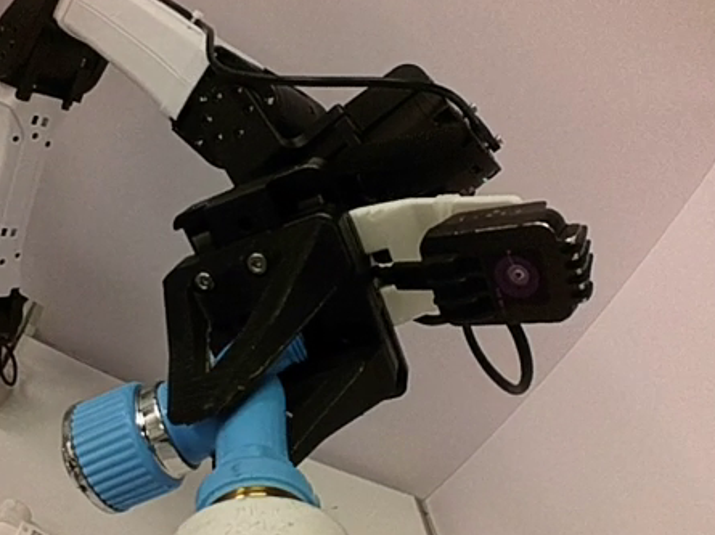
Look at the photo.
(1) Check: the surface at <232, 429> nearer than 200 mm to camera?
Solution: Yes
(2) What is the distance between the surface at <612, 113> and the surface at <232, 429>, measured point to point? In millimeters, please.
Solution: About 755 mm
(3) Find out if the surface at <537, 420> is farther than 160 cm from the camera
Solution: No
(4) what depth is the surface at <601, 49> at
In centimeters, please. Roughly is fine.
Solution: About 67 cm
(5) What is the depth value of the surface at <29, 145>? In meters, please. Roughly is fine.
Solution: About 0.40 m
